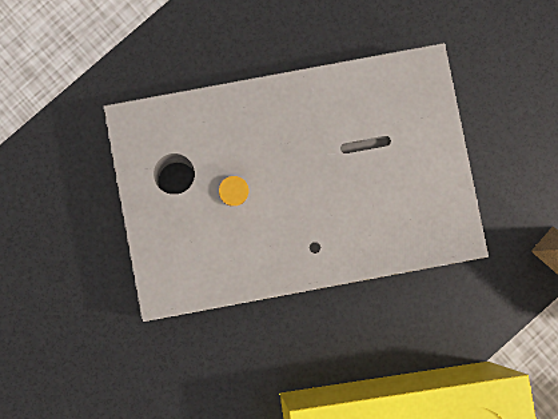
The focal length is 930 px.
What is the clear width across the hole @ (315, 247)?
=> 0.7 centimeters.
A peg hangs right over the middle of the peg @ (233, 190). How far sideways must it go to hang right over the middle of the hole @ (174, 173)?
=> 3.6 centimeters.
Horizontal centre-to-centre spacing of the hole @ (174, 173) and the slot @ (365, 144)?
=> 11.2 centimeters.
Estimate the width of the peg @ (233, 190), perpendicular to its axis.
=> 1.7 centimeters.
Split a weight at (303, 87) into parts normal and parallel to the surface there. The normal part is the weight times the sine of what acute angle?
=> 90 deg.
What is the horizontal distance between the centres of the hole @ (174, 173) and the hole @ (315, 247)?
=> 9.2 centimeters.
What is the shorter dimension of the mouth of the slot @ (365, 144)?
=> 0.6 centimeters.
